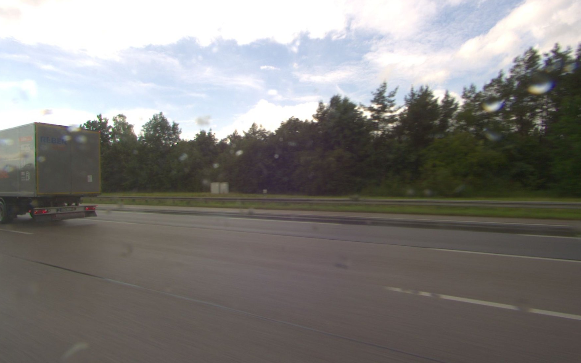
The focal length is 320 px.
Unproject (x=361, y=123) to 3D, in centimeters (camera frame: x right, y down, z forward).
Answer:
(735, -584, 3425)

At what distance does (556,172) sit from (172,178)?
134 feet

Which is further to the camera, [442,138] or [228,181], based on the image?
[228,181]

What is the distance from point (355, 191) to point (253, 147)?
13744 millimetres

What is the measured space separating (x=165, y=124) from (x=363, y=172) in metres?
33.0

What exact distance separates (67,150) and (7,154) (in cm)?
392

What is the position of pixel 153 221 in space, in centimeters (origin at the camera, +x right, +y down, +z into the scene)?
(-616, 173, 1435)

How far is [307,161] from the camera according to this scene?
33665 millimetres

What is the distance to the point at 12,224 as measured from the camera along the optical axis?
1311 cm

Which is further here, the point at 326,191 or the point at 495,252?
the point at 326,191

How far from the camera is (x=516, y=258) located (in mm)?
6973

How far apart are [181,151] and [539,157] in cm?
4039

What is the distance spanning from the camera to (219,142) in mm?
55770

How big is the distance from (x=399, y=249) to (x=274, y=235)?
12.7 ft

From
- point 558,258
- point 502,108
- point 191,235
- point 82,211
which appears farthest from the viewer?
point 502,108

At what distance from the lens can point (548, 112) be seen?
117 feet

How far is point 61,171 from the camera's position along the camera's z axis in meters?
12.2

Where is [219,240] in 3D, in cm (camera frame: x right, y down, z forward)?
(-204, 163, 923)

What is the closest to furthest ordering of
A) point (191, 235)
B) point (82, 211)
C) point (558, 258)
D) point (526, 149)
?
point (558, 258)
point (191, 235)
point (82, 211)
point (526, 149)

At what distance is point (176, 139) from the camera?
52.0m

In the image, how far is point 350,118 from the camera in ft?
113

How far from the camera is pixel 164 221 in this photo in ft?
48.1
